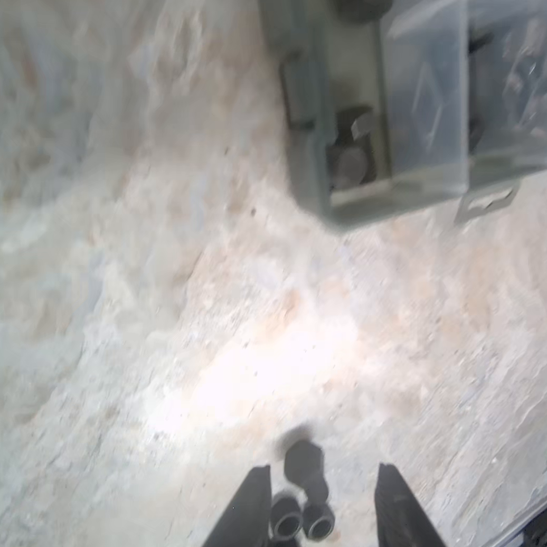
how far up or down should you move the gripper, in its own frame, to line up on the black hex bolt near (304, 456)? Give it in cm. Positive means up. -10.5
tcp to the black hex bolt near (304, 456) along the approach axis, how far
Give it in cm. 9.1
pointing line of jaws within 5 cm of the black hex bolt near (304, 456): no
